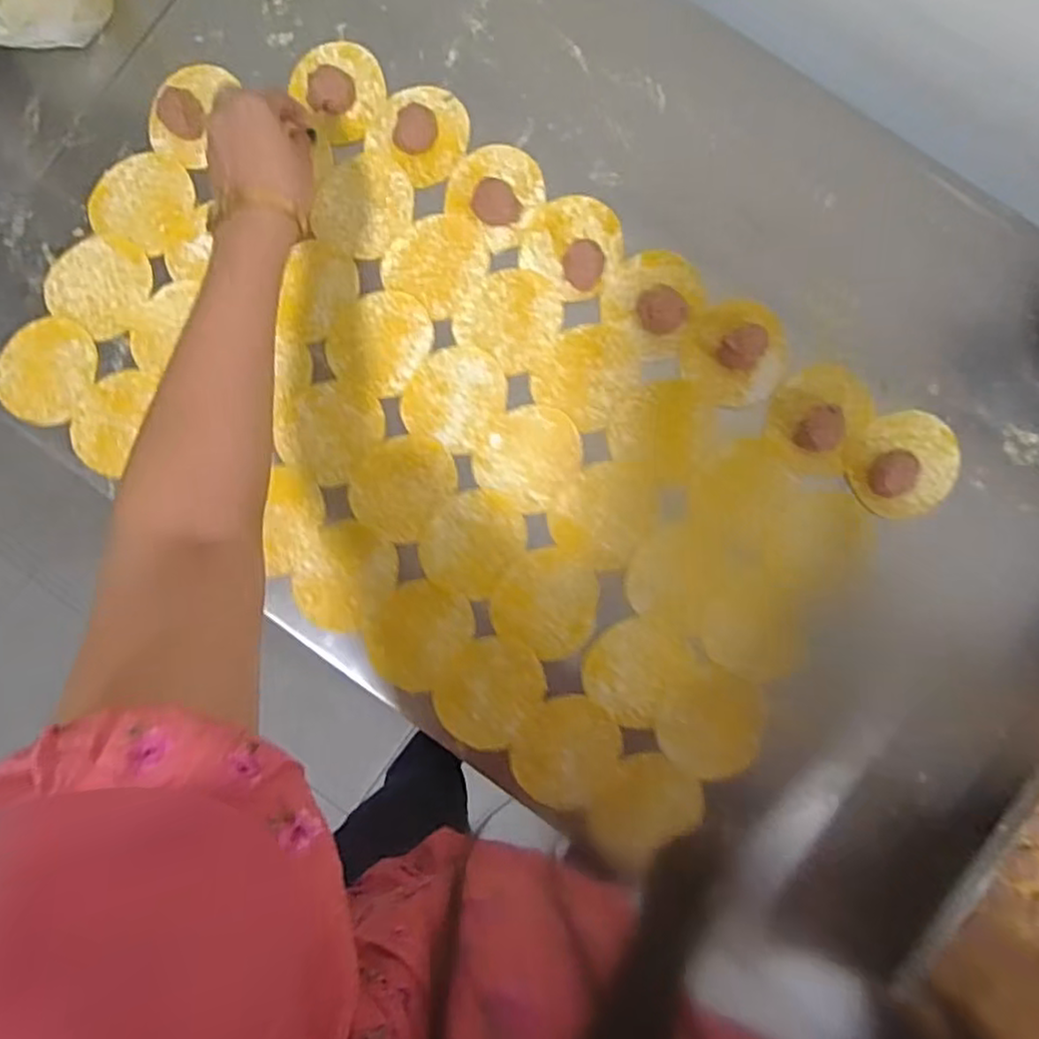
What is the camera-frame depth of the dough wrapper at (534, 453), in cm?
54.9
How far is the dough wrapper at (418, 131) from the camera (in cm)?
56.4
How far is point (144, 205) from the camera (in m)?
0.57
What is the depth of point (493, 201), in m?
0.55
